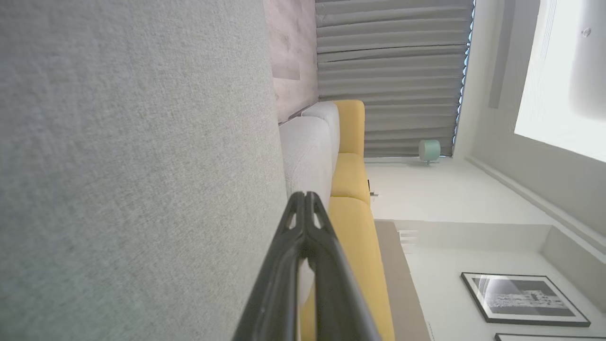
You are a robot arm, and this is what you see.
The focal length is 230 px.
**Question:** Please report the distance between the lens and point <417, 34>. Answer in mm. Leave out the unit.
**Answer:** 2958

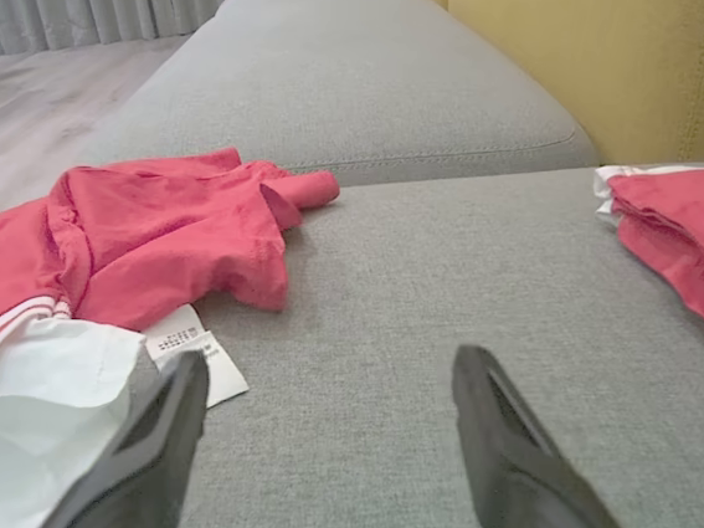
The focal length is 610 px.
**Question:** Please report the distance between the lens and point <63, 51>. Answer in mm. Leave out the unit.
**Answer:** 3279

